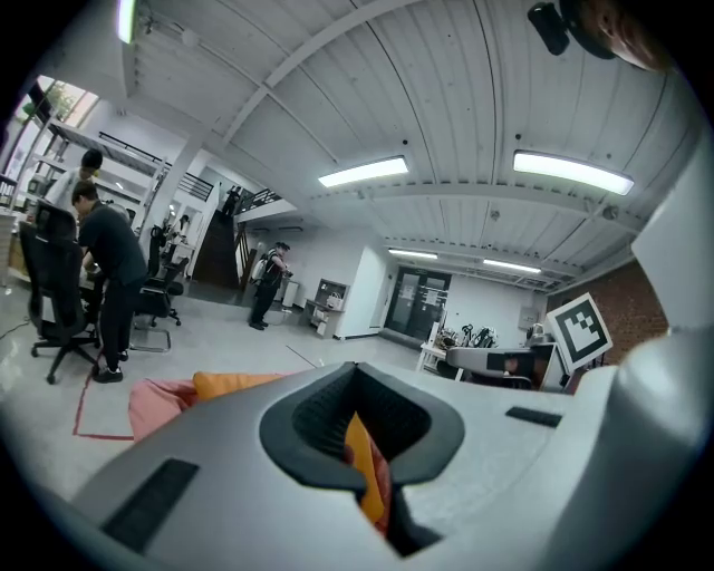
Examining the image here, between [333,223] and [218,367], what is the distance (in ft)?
12.507

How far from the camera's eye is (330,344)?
335.6cm

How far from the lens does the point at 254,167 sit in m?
2.315

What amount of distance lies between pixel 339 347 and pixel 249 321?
6.172 feet

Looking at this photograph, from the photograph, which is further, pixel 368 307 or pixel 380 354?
pixel 368 307

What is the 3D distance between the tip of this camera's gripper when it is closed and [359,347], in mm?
3835

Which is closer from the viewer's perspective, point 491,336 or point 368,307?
point 491,336

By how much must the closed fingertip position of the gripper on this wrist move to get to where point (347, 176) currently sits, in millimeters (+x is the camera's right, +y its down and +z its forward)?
(-95, -1309, 1676)

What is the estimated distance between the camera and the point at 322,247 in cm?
453.0

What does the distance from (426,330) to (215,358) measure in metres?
5.328

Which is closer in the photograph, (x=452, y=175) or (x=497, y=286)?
(x=452, y=175)

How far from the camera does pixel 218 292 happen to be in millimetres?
3124

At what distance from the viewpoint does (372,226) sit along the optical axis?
13.081 ft

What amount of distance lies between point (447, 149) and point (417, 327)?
4916mm

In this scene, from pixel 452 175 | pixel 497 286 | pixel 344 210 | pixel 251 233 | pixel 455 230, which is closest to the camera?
pixel 452 175

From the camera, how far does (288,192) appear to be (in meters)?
2.967

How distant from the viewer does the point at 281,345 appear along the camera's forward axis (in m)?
2.533

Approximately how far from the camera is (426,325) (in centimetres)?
510.5

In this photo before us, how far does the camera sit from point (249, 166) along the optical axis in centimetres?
223.9

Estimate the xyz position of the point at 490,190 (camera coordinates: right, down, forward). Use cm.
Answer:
(162.7, -112.3, 154.6)

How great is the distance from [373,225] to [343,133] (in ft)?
7.953

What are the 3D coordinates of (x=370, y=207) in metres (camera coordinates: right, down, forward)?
(0.312, -1.477, 3.123)

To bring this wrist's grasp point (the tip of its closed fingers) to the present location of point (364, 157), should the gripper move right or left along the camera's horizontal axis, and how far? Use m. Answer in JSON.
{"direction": "right", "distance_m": 0.113}

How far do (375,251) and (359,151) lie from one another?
8.993ft

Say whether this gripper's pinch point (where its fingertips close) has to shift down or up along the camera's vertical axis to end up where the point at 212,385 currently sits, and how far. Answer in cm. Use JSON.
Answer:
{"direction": "down", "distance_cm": 13.1}

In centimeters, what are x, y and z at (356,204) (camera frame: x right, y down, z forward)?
(2.9, -155.6, 314.4)

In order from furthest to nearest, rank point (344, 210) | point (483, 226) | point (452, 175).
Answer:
1. point (344, 210)
2. point (483, 226)
3. point (452, 175)
